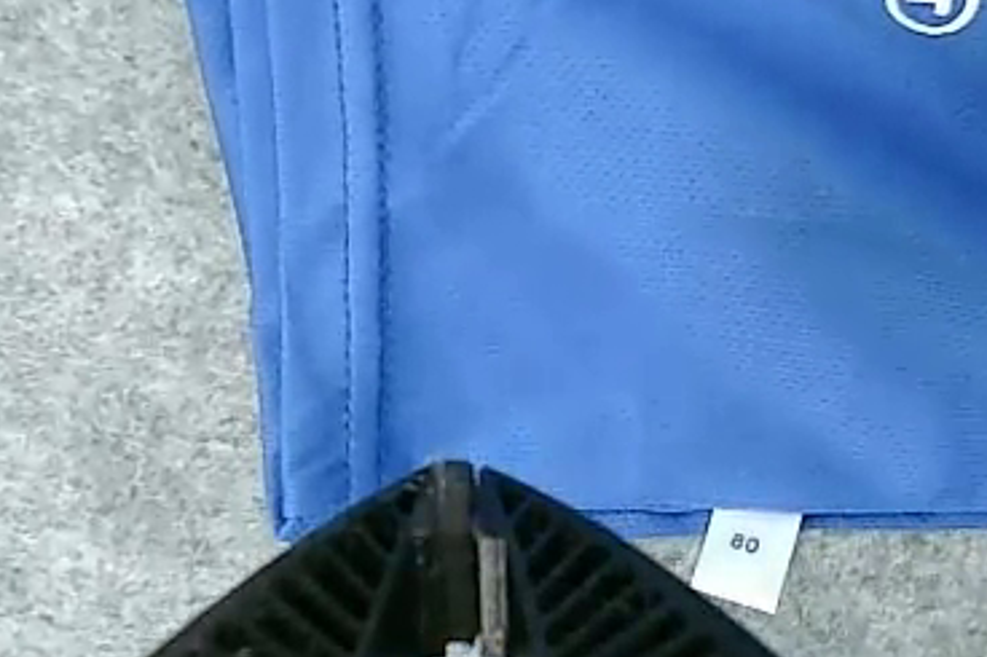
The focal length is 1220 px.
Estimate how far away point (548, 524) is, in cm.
12.2
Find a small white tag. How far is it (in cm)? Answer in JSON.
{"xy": [746, 559], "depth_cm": 20.8}
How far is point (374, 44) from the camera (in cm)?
18.7
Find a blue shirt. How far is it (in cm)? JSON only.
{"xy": [768, 154], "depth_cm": 18.9}
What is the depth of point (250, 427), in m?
0.208
